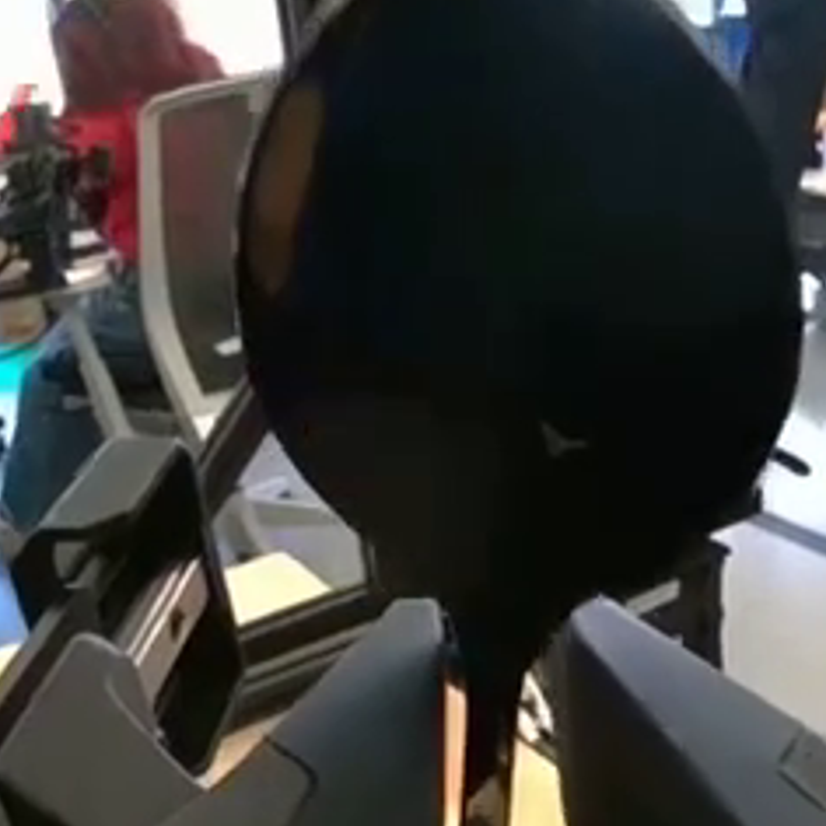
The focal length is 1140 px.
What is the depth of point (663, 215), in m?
0.077
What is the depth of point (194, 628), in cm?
21.6
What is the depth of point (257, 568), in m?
0.753
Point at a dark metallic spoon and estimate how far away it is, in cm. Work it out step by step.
Location: (519, 288)
Opposite edges: (337, 512), (801, 352)
Size in pixels = sqrt((801 - 337)^2 + (512 - 352)^2) = 491 px
True size ≈ 3.6 cm
Distance from the camera = focal length * true size / size in pixels = 1140 * 3.6 / 491 = 8.4 cm
